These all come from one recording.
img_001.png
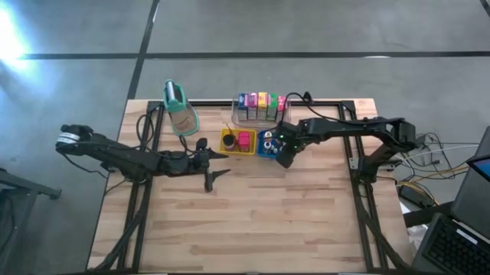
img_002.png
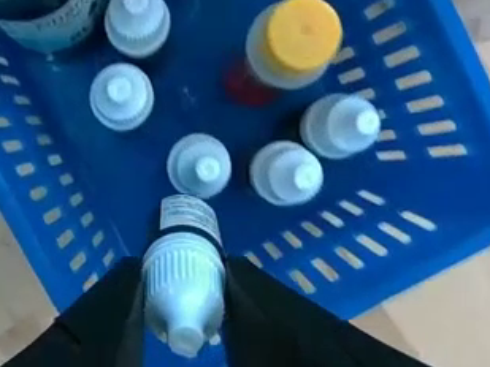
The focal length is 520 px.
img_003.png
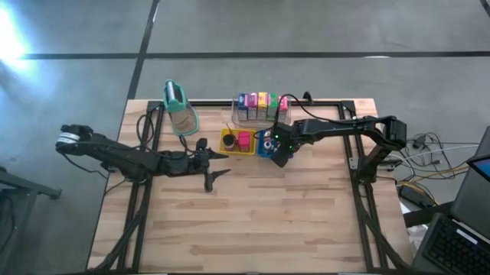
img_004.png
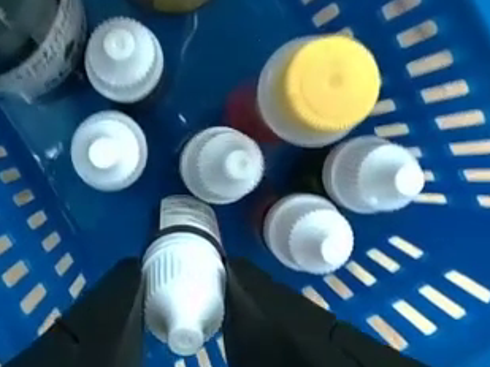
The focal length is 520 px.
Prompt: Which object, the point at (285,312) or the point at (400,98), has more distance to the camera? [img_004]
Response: The point at (400,98)

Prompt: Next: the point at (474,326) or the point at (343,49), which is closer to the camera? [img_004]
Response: The point at (343,49)

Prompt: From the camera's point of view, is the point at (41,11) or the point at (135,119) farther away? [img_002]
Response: The point at (135,119)

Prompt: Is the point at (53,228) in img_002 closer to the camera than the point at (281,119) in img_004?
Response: No

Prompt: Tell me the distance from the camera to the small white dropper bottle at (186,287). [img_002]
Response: 9.2 centimetres

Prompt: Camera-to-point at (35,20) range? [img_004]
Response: 7.7 centimetres

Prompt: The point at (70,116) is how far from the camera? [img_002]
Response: 16.6 centimetres

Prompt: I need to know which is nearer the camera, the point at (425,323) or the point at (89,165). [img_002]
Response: The point at (89,165)

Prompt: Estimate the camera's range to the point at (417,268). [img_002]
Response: 13.1 centimetres

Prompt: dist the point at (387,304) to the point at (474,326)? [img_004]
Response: 2.1 centimetres

